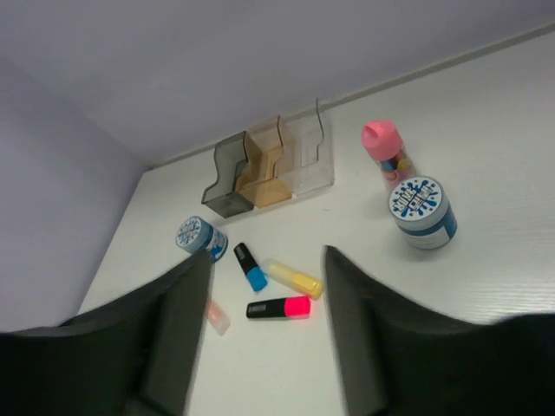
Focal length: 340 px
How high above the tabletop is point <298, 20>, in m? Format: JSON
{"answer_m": 0.162}
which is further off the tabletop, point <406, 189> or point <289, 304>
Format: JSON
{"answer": "point <406, 189>"}
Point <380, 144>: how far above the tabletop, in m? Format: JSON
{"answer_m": 0.118}
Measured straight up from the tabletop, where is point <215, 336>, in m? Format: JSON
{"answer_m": 0.000}
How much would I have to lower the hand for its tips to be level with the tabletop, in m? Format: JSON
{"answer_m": 0.296}
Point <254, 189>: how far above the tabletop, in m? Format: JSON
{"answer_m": 0.054}
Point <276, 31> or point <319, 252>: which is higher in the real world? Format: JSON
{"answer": "point <276, 31>"}
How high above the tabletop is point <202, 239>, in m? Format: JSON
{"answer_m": 0.057}
